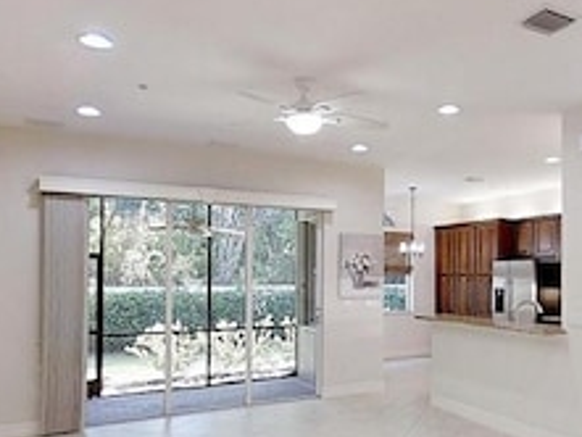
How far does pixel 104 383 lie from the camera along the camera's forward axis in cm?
741

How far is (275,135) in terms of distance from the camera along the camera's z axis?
5.92 m

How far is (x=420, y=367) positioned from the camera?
9.07m

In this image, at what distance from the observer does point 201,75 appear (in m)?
4.22

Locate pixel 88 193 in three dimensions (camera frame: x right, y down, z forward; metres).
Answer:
(-1.83, -0.20, 6.08)

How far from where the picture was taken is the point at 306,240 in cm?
731

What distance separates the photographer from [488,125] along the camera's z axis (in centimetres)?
511

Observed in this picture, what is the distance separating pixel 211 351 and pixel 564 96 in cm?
535

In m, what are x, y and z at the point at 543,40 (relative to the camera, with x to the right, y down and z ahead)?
(1.49, -1.02, 3.20)

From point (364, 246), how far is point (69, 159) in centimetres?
328

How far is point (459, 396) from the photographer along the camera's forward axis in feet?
18.8

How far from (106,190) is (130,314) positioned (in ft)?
6.22

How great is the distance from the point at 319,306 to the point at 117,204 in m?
2.51

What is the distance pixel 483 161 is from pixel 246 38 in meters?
4.18

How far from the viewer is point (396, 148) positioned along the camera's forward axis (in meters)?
6.22

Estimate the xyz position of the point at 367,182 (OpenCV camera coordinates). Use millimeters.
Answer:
(1048, -424, 7252)

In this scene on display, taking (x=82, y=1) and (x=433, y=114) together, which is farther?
(x=433, y=114)

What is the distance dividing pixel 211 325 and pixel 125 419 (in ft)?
5.68

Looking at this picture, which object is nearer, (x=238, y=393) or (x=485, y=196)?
(x=238, y=393)

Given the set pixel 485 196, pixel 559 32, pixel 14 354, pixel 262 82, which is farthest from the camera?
pixel 485 196

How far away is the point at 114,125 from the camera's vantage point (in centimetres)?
580

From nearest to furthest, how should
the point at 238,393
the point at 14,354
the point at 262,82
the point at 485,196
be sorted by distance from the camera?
1. the point at 262,82
2. the point at 14,354
3. the point at 238,393
4. the point at 485,196
